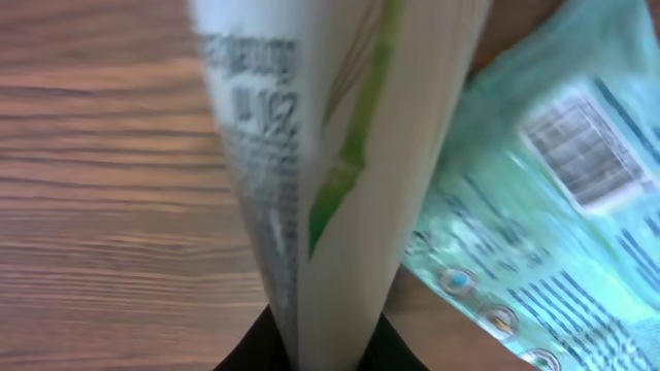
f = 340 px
### How far off is the surface at (153, 38) from whoever took this picture in cm? Leave out the unit.
9.0

### Can you estimate how far the surface at (629, 248) is from the surface at (262, 350) in cm? Leave out the unit.
11.8

### which of the surface at (450, 171) and the surface at (262, 350) does the camera see from farther away
surface at (450, 171)

### Depth to the surface at (629, 248), please. [cm] Leave out the unit.
10.6

### Is it the case that the surface at (188, 17) lies farther from the camera than the surface at (580, 342)?
No.

### Distance of the surface at (575, 201) from the lens in cm? Leave out the unit.
9.9

### Not the pixel distance, the real one: how far is the surface at (188, 17) from the surface at (580, 342) in cm? Leave out the unit.
17.9

### Kindly provide the distance between the surface at (153, 38) and the surface at (575, 201). [cm] Leave out the unit.
13.0

